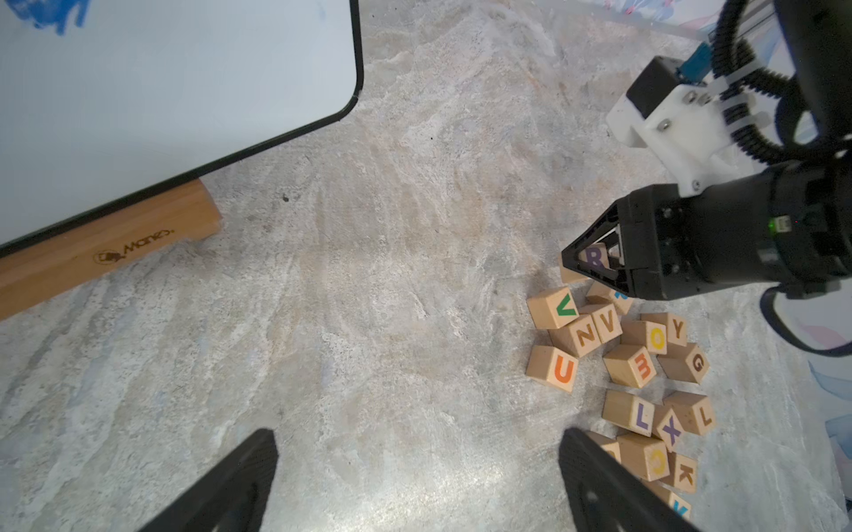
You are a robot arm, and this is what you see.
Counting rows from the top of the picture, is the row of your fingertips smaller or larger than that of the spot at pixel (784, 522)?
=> Smaller
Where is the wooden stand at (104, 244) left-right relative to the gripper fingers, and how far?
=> Left by 16.2 cm
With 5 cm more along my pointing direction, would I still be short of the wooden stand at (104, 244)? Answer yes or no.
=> Yes
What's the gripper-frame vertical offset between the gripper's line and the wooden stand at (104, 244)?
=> Up by 3.0 cm
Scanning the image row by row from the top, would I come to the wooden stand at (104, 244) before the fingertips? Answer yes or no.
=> Yes
